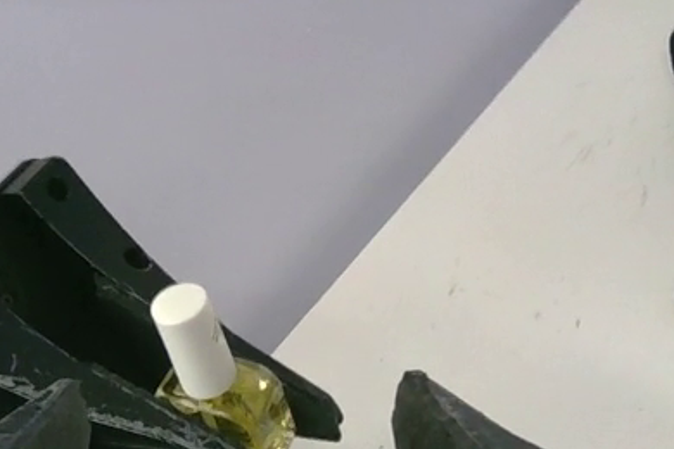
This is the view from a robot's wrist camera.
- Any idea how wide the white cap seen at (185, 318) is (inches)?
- 0.6 inches
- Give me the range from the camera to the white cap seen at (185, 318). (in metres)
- 0.188 metres
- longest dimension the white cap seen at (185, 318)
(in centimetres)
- 3.3 centimetres
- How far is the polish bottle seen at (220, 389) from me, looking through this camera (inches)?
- 8.0 inches
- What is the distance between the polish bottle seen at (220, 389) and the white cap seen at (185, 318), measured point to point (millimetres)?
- 26 millimetres
